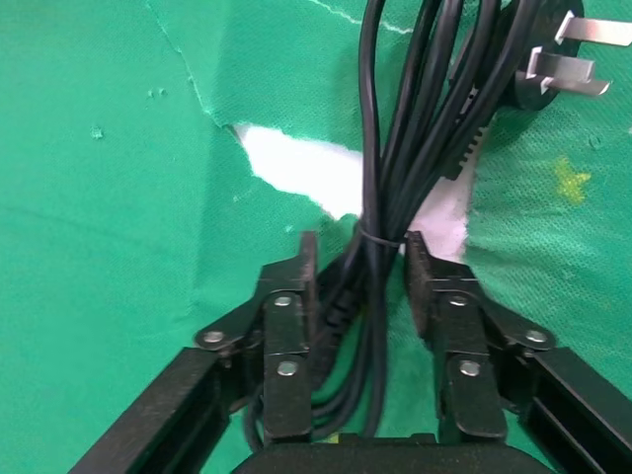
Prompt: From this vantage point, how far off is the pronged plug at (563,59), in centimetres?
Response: 12.5 cm.

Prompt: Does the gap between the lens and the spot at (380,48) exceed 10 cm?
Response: Yes.

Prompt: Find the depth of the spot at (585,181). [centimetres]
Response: 15.0 cm.

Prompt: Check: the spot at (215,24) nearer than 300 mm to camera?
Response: Yes.

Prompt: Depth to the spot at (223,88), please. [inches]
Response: 7.3 in.

